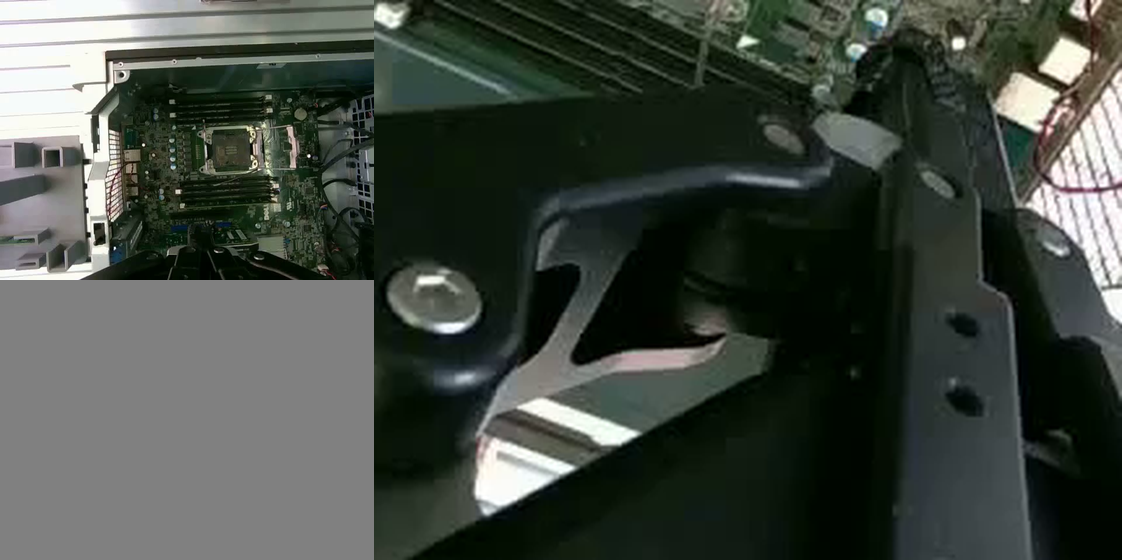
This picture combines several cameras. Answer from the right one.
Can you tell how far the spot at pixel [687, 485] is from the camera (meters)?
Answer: 0.077
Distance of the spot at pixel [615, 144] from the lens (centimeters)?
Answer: 10.3
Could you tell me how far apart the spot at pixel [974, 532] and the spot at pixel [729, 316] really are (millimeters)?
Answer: 47
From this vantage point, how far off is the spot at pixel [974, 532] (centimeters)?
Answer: 7.3
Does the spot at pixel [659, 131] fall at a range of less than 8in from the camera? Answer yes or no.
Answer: yes
